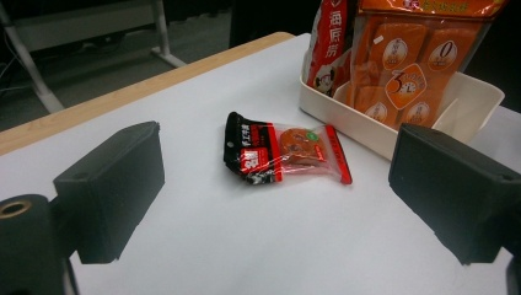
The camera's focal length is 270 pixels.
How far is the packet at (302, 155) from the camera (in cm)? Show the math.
Real span ≈ 15.2 cm
Edges: (224, 145), (346, 162)
Span in the image = √((346 - 224)² + (162 - 145)²) = 123 px
Distance = focal length · real span / span in the image = 270 · 15.2 / 123 = 33.4 cm
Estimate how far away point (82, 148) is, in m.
0.325
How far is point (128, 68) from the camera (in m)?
1.755
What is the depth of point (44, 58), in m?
1.724
